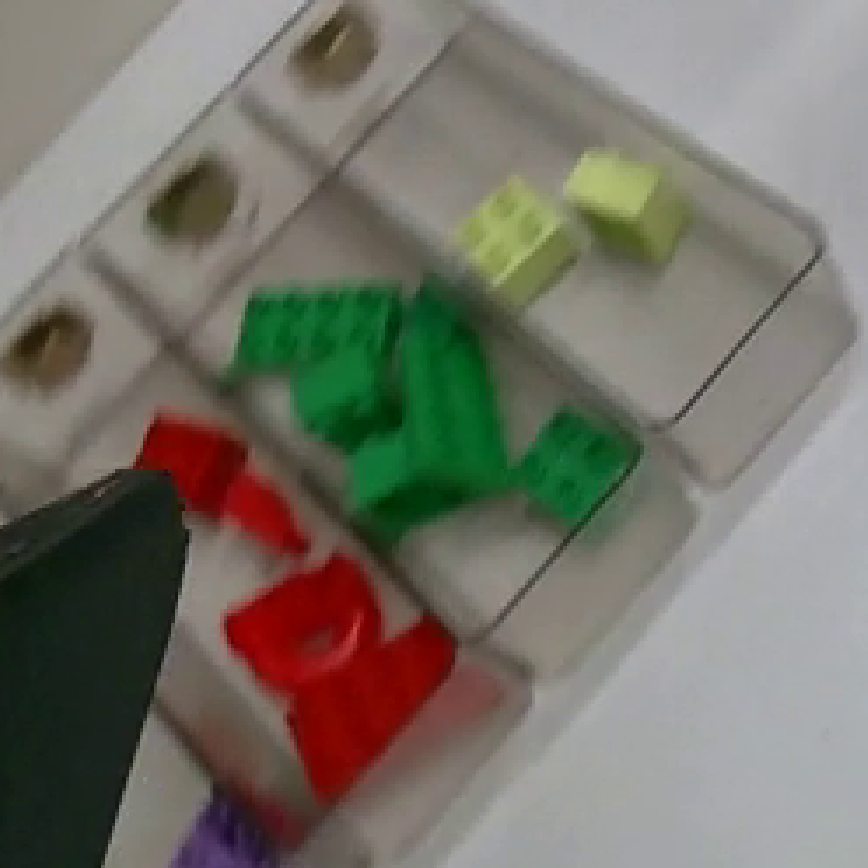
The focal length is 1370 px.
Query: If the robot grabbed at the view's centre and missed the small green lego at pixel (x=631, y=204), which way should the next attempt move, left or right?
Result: right
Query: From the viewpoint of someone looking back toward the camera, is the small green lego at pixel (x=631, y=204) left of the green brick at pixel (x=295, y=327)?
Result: yes
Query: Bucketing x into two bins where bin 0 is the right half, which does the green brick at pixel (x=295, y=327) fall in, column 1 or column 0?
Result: column 1
